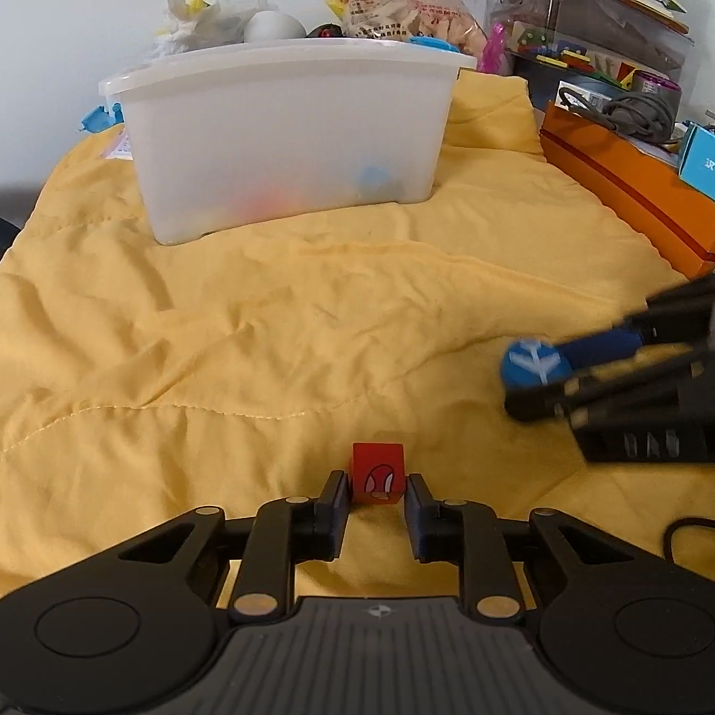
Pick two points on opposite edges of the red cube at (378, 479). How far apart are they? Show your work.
Real size ≈ 2.3 cm
Opposite edges: (378, 443), (378, 504)
Size in the image = 504 − 443 = 61 px
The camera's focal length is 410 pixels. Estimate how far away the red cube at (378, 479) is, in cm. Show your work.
Distance from the camera = focal length × real size ÷ size in the image = 410 × 2.3 ÷ 61 = 15.5 cm
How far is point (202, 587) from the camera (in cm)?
7.1
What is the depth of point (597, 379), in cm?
13.9
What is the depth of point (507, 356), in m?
0.204
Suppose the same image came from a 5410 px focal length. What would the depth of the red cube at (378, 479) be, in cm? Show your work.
Distance from the camera = focal length × real size ÷ size in the image = 5410 × 2.3 ÷ 61 = 204.0 cm
